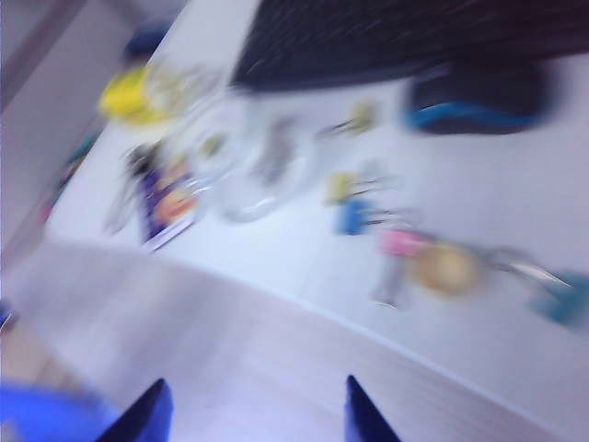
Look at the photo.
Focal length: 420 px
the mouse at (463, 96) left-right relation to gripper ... Right.
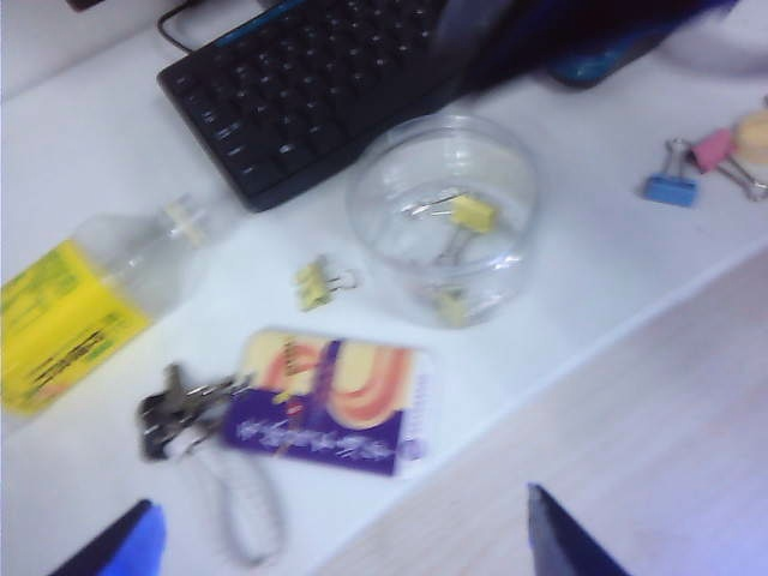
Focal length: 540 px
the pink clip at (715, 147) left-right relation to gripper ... Right.
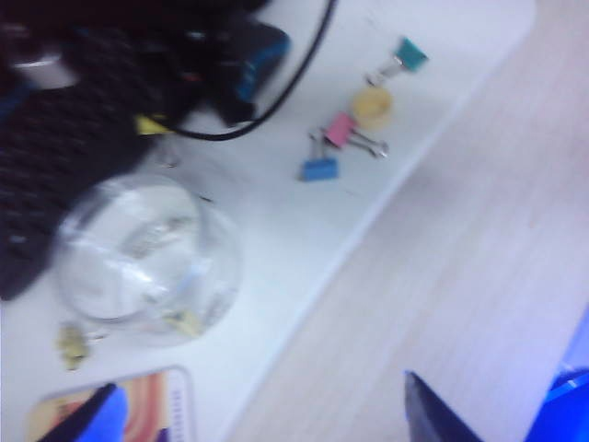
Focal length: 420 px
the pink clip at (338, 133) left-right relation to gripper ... Right.
